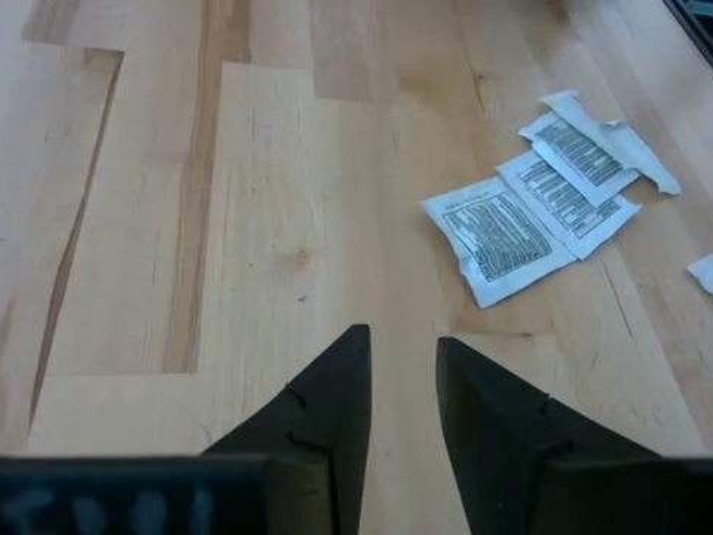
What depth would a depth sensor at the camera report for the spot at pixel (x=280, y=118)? About 21.5 cm.
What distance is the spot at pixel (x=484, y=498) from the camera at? 7.7 cm from the camera.
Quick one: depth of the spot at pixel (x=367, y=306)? Roughly 17.3 cm.
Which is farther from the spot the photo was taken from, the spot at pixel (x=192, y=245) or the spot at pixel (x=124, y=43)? The spot at pixel (x=124, y=43) sits farther back.
